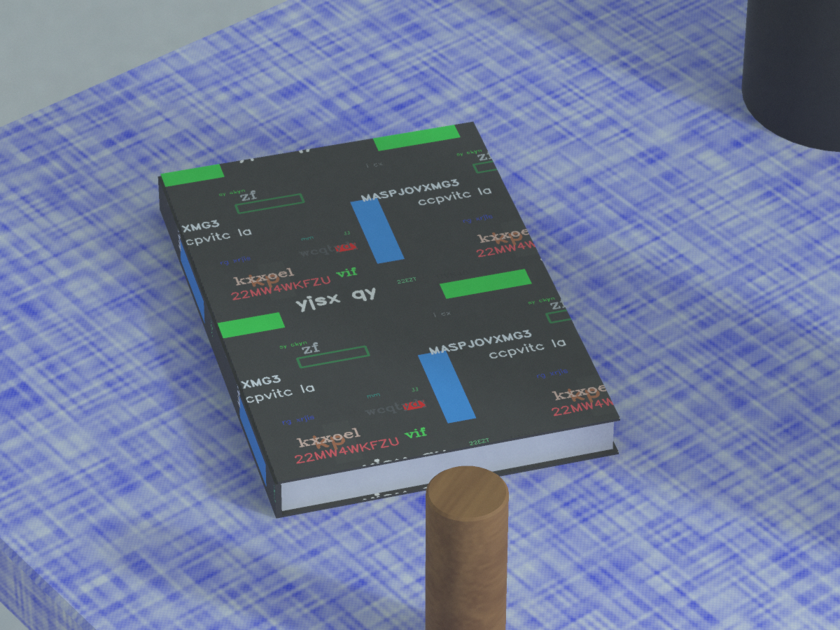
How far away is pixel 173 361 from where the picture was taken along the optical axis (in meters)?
1.31

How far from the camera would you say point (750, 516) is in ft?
4.10

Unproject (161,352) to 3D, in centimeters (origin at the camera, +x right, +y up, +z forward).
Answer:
(-8.9, -1.3, 131.5)

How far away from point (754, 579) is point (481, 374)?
4.79 inches

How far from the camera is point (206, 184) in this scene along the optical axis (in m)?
1.36

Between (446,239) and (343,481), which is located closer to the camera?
(343,481)

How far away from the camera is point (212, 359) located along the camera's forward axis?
1.31m

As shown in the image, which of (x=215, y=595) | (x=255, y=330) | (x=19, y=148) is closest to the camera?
(x=215, y=595)

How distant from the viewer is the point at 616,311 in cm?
133.2

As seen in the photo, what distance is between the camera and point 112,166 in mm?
1397

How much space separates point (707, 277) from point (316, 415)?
16.6 centimetres

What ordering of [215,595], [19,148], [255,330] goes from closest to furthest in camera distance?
1. [215,595]
2. [255,330]
3. [19,148]

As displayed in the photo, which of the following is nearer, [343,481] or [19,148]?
[343,481]

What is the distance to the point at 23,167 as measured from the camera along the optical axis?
1396 millimetres

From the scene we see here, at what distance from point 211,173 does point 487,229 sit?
0.342ft

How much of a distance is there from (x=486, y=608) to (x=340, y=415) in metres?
0.12

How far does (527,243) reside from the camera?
1336 mm

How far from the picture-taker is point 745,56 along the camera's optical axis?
4.653 ft

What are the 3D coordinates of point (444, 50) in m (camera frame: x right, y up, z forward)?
(0.009, 0.101, 1.454)

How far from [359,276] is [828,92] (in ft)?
0.64

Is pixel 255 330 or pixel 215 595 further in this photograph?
pixel 255 330

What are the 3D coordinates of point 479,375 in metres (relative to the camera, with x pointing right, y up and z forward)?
(0.020, -0.020, 1.281)

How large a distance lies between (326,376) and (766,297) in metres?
0.17
